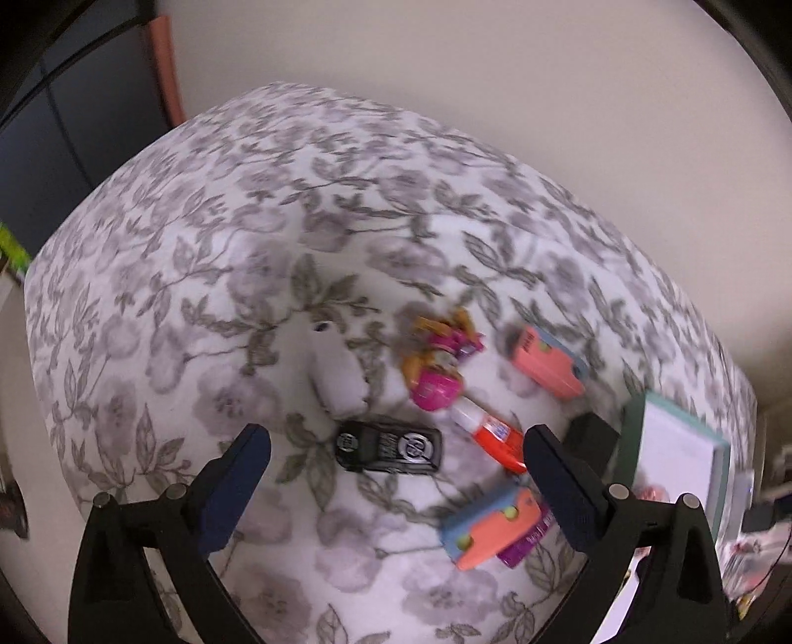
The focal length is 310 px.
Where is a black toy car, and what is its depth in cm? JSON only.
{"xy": [389, 446], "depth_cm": 17.9}
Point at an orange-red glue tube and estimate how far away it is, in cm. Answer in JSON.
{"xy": [492, 432], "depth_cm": 19.5}
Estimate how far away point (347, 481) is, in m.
0.190
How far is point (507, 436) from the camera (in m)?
0.194
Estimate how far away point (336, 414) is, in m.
0.196
